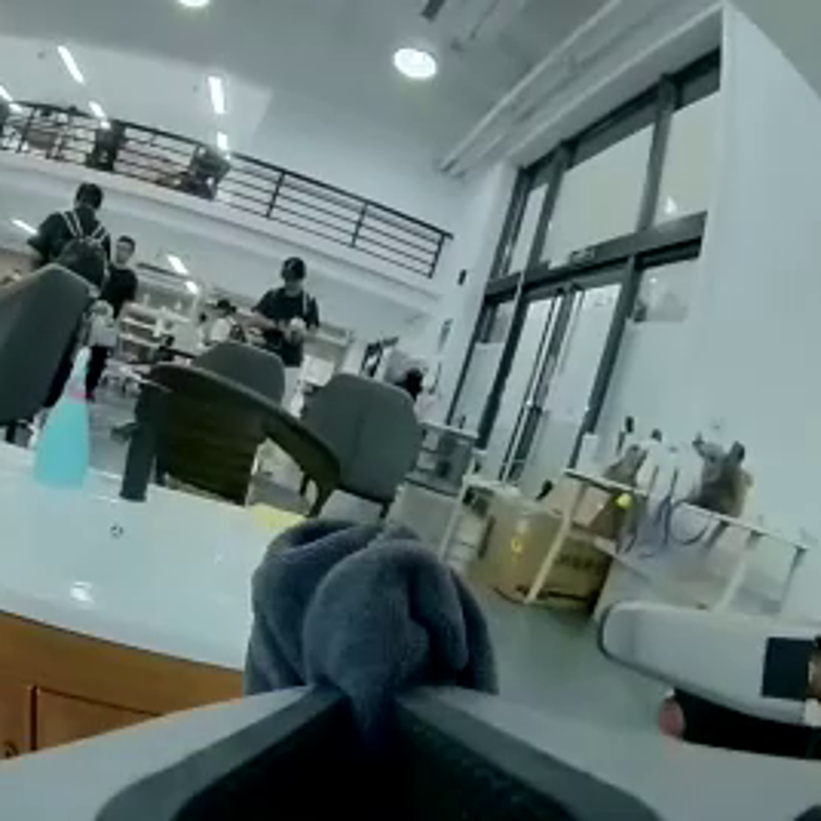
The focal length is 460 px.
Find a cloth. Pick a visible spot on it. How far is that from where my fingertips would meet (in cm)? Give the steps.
Where the fingertips would meet: pixel (395, 670), depth ≈ 11.0 cm
Cloth: pixel (359, 611), depth ≈ 10.4 cm
Forward = object depth - fingertip depth = 10.4 - 11.0 = -0.6 cm
Right of the fingertips ≈ -0.9 cm
Down from the fingertips ≈ -1.8 cm
Distance = sqrt(forward^2 + right^2 + down^2) = sqrt((-0.6)^2 + (-0.9)^2 + (-1.8)^2) = 2.1 cm
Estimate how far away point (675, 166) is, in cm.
291.4
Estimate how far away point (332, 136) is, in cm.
536.1
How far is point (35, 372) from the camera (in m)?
1.010
